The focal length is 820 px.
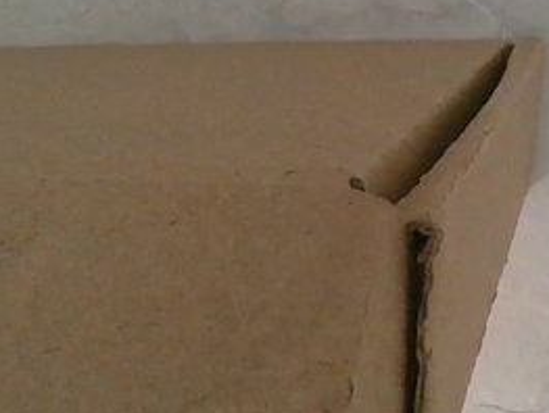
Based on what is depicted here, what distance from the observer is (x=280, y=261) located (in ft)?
0.281

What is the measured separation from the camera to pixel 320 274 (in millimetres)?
84

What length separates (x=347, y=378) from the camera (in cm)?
7.6

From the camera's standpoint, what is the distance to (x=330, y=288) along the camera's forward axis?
0.272 ft

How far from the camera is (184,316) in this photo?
0.084m

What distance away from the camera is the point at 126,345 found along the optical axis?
85 mm

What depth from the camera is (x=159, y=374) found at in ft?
0.266

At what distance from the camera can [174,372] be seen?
81mm

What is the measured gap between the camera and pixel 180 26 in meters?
0.237
